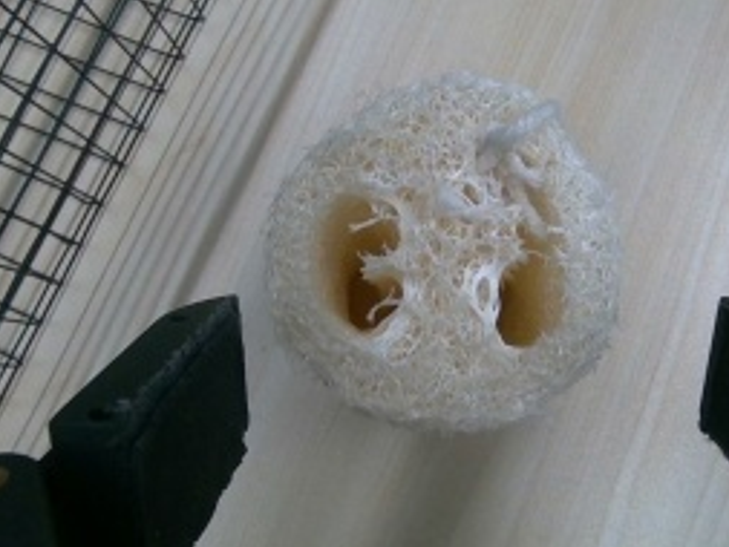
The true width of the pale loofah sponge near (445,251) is 6 centimeters.
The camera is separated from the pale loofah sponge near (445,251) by 11 centimeters.
